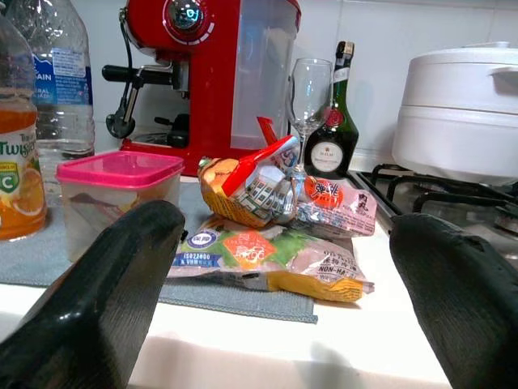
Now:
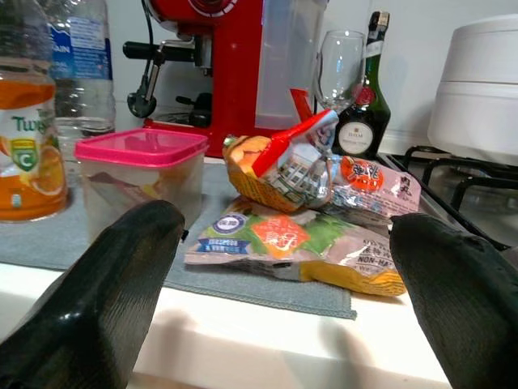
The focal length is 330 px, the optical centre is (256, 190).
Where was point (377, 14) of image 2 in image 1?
[343, 43]
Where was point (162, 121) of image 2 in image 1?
[140, 141]
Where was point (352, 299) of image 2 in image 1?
[315, 305]
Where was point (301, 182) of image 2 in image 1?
[267, 200]
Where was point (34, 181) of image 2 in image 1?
[15, 202]
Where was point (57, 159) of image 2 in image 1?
[37, 180]
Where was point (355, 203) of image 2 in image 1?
[318, 218]
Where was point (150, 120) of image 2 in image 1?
[129, 140]
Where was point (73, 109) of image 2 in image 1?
[53, 133]
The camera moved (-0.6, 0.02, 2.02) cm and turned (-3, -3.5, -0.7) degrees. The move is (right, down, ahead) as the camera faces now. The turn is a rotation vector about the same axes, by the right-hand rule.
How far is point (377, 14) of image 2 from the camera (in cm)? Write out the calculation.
In image 1: (343, 43)
Lens distortion: small
Without the rotation = (343, 43) rotated by (3, 3.5, 0.7) degrees = (369, 20)
Shift in x = 369 - 377 = -8 px, too small to triangulate
Depth by eye: about 52.6 cm
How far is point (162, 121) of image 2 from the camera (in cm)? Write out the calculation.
In image 1: (140, 141)
Lens distortion: small
Without the rotation = (140, 141) rotated by (3, 3.5, 0.7) degrees = (162, 123)
Shift in y = 123 - 121 = 2 px, too small to triangulate
Depth by eye: about 51.7 cm
